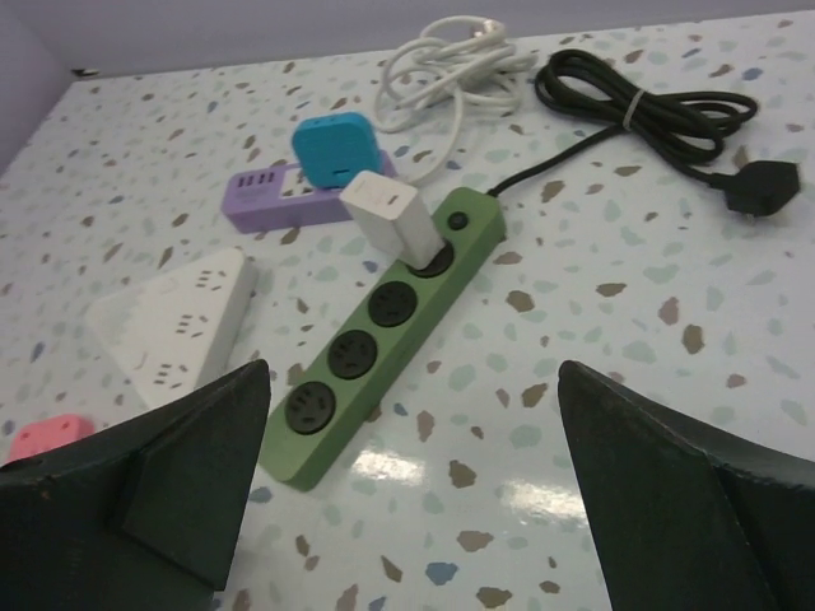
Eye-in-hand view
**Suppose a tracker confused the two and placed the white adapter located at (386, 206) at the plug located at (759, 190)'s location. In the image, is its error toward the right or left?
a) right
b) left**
a

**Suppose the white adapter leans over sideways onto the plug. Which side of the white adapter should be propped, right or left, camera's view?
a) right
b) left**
a

